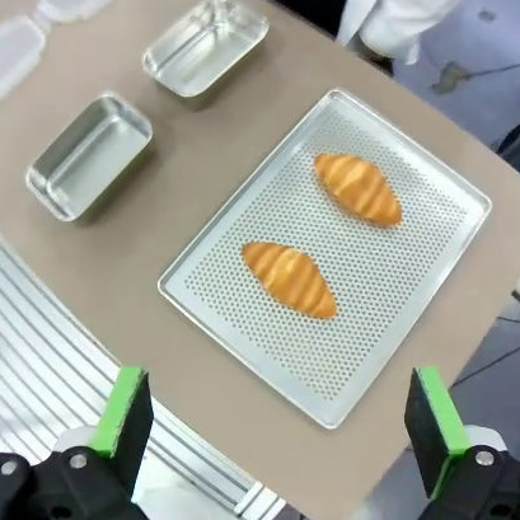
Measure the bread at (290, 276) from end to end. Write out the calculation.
True span ~ 13.8 cm
Endpoints: (256, 241), (330, 316)
Span in the image = sqrt((330 - 256)**2 + (316 - 241)**2) = 105 px
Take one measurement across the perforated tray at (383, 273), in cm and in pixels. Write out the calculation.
True span ~ 30.8 cm
Endpoints: (241, 184), (415, 319)
Span in the image = sqrt((415 - 241)**2 + (319 - 184)**2) = 220 px
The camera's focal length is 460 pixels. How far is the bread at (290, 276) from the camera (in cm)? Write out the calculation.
Distance = focal length * true span / span in the image = 460 * 13.8 / 105 = 60.5 cm
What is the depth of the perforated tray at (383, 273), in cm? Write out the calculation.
Distance = focal length * true span / span in the image = 460 * 30.8 / 220 = 64.4 cm
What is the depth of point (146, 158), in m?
0.666
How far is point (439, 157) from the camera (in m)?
0.674
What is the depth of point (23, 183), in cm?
66.0
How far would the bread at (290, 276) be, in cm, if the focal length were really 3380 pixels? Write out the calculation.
Distance = focal length * true span / span in the image = 3380 * 13.8 / 105 = 444.2 cm
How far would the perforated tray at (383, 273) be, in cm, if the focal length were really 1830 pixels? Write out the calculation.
Distance = focal length * true span / span in the image = 1830 * 30.8 / 220 = 256.2 cm
